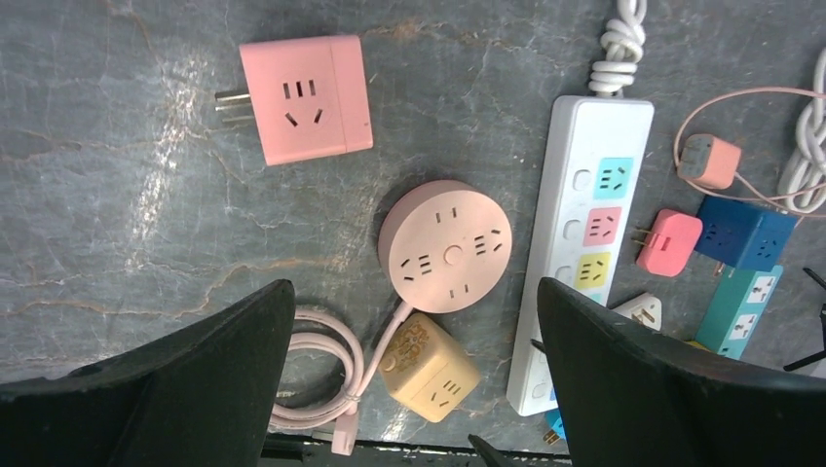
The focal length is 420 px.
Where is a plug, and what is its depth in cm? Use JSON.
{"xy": [431, 377], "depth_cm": 31.5}
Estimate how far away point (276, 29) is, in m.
0.249
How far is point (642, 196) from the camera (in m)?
0.401
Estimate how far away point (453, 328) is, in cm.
38.0
